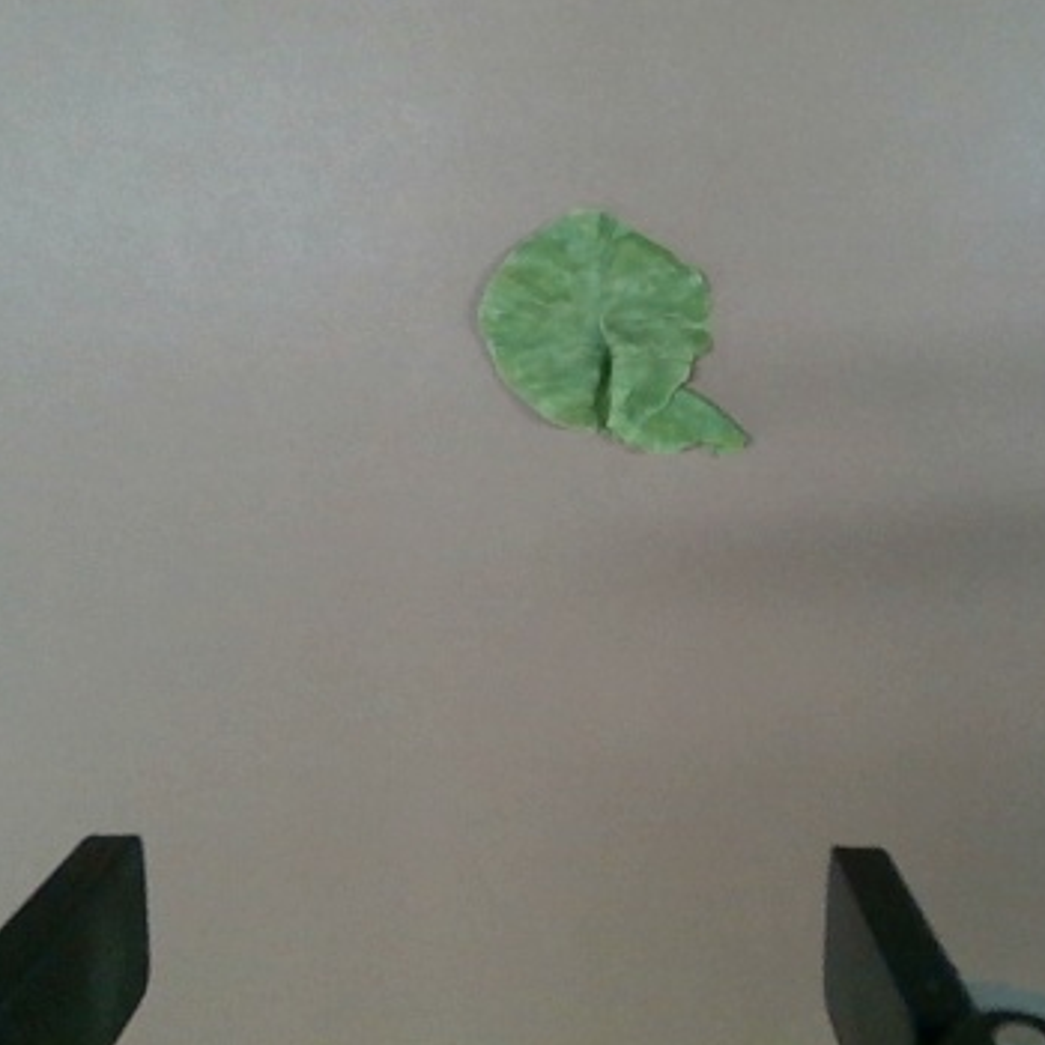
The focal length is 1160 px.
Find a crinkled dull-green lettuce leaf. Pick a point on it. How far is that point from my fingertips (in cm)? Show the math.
Where the fingertips would meet: at (489, 904), depth: about 16.4 cm
Crinkled dull-green lettuce leaf: at (595, 317), depth: about 58.7 cm
Ahead = object depth - fingertip depth = 58.7 - 16.4 = 42.3 cm
Right of the fingertips: about 2.7 cm
Down from the fingertips: about -13.7 cm
Distance = sqrt(ahead^2 + right^2 + down^2) = sqrt(42.3^2 + 2.7^2 + (-13.7)^2) = 44.5 cm
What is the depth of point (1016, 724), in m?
0.629
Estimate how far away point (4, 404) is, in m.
0.596
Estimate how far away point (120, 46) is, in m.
0.566
